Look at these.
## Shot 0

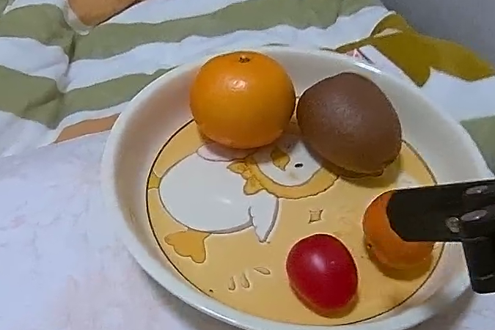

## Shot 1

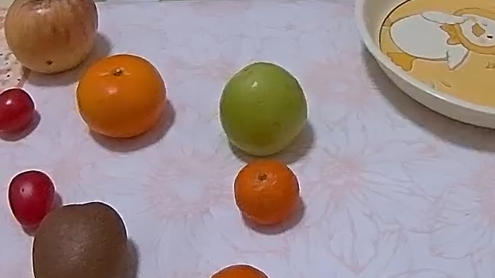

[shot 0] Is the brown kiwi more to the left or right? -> right
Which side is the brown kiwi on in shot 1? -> left
